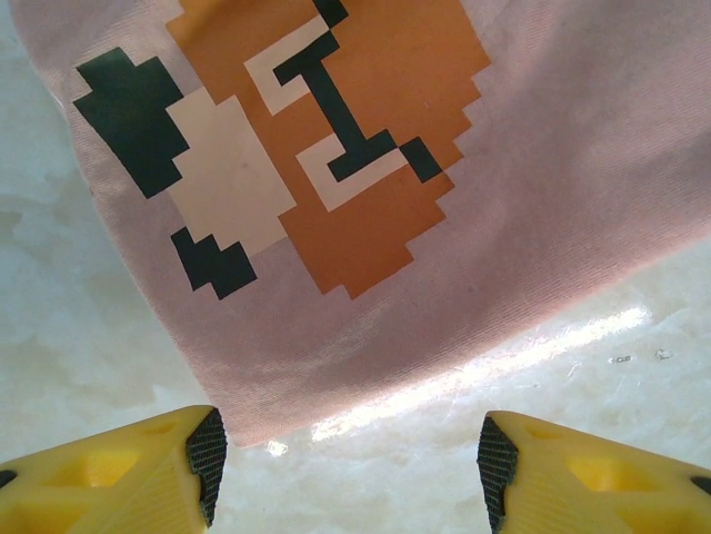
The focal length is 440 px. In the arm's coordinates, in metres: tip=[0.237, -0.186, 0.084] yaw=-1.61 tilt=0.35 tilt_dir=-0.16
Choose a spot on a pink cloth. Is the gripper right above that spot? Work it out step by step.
Pink cloth: pixel (581, 178)
Where the gripper would land: (343, 349)
Offset right in the picture ≈ 0.081 m
Offset up in the picture ≈ 0.060 m
Picture right, in the arm's axes = (cos(yaw), sin(yaw)) = (cos(-1.61), sin(-1.61)) = (-0.039, -0.999)
Picture up, in the arm's axes = (-sin(yaw), cos(yaw)) = (0.999, -0.039)
Move = offset right × picture right + offset up × picture up = 0.081 × (-0.039, -0.999) + 0.060 × (0.999, -0.039) = (0.057, -0.083) m
Goal = tip + move = (0.237, -0.186) + (0.057, -0.083) = (0.294, -0.269) m
Length of the move = √(0.057² + (-0.083)²) = 0.101 m
Lined up (within 0.02 m)? 0.101 ≥ 0.02, so no
